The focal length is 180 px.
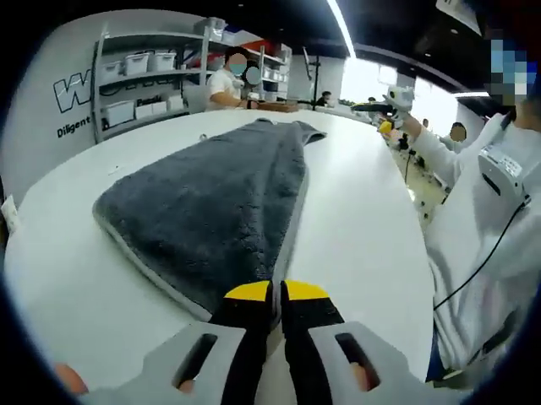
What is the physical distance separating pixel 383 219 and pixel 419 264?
3.77 inches

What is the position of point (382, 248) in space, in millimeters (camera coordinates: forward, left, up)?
(184, -132, -56)

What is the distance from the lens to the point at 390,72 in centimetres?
363.7

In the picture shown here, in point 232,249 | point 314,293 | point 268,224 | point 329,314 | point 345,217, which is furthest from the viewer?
point 345,217

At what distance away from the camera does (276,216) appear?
0.190 metres

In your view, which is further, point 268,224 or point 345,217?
point 345,217

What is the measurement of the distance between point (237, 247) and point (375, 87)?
20.940ft

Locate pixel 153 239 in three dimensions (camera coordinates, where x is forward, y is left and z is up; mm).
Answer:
(140, 115, -35)

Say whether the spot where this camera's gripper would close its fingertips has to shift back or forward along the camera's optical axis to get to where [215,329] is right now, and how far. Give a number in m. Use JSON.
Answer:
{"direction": "back", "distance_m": 0.065}

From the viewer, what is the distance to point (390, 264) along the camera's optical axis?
0.530 ft

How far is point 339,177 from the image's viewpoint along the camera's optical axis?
1.183ft

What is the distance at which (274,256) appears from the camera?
0.482 ft

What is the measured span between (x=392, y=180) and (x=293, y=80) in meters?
6.043

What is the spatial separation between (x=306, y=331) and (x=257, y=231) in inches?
4.23

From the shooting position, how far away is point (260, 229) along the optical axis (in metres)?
0.164

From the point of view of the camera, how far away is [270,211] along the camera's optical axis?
0.637 feet

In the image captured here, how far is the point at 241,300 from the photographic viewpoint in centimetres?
8.5

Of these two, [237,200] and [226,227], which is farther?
[237,200]

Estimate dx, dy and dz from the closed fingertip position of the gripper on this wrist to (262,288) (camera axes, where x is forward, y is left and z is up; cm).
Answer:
(-2.5, 0.4, -0.1)

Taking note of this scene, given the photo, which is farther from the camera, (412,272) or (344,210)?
(344,210)

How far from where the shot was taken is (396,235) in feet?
0.670

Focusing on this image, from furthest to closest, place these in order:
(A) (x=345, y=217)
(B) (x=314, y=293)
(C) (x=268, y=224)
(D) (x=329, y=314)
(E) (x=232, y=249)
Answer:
(A) (x=345, y=217) > (C) (x=268, y=224) > (E) (x=232, y=249) > (B) (x=314, y=293) > (D) (x=329, y=314)

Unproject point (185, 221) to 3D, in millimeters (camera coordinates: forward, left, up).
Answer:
(164, 89, -19)

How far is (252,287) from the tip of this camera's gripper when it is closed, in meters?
0.027

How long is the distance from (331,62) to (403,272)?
21.242ft

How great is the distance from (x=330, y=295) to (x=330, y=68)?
643.3cm

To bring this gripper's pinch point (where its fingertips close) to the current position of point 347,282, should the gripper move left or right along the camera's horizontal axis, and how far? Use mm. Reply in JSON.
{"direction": "right", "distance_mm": 71}
